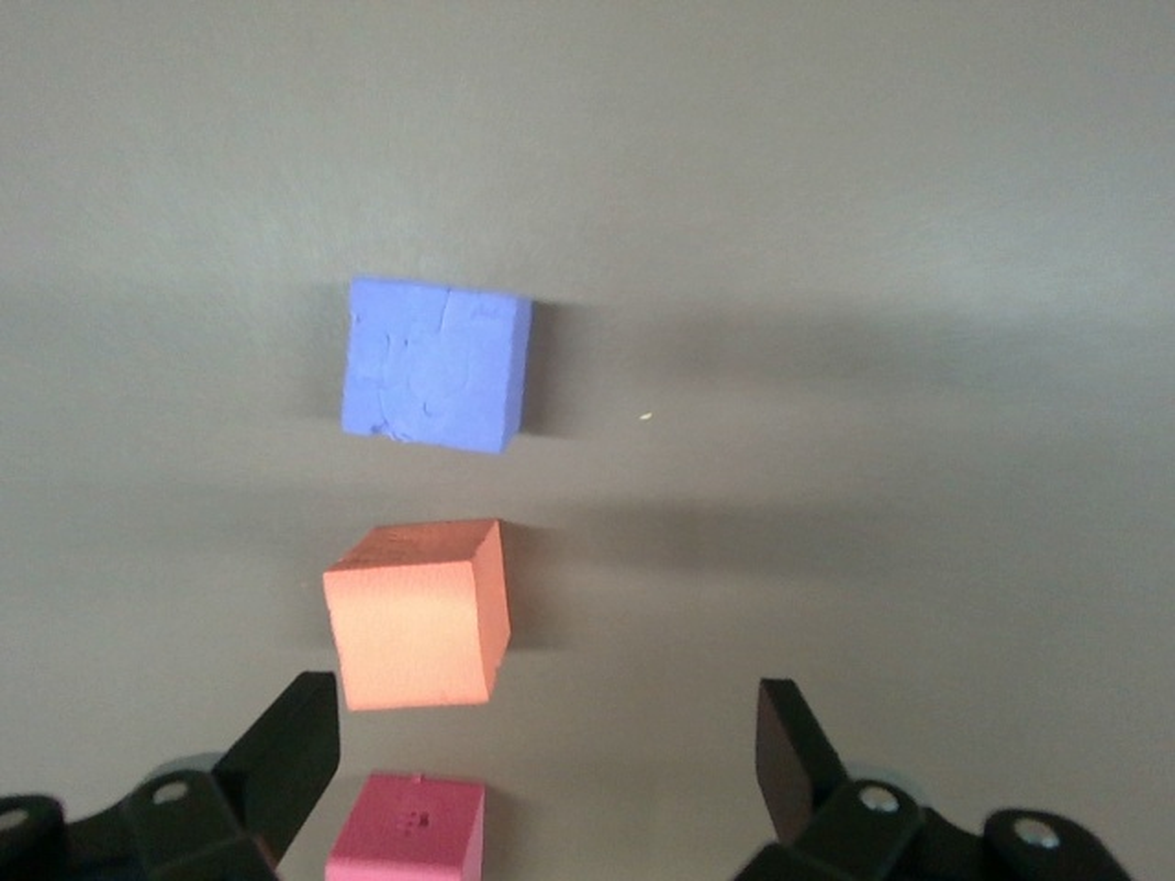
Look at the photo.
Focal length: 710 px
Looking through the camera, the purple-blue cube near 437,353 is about 261 millimetres away.
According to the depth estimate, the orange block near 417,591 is 275 millimetres from the camera.
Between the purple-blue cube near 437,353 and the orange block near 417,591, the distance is 92 millimetres.
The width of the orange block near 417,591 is 75 millimetres.
